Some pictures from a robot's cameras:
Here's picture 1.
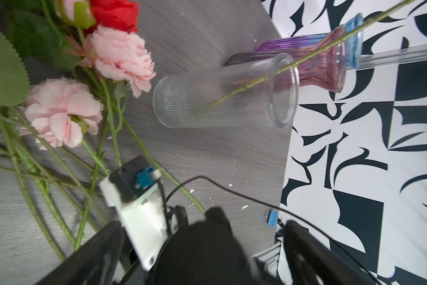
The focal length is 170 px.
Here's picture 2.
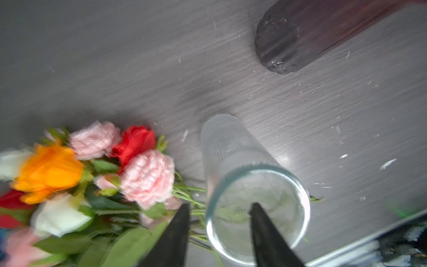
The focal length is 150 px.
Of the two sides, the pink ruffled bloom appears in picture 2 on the left.
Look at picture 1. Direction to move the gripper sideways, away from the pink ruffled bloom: right.
